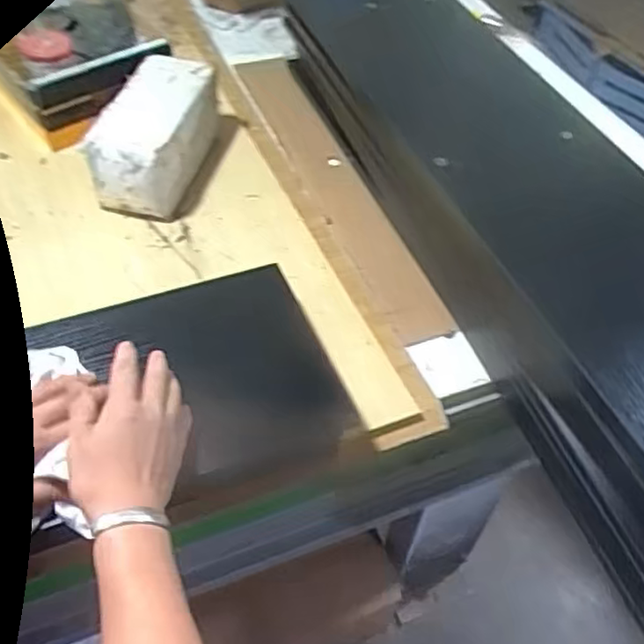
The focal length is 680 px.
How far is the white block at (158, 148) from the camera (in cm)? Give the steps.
Opposite edges: (191, 60), (109, 210)
True span ≈ 23.3 cm
Span in pixels = √((191 − 109)² + (210 − 60)²) = 171 px
Depth = focal length × true span / span in pixels = 680 × 23.3 / 171 = 92.7 cm
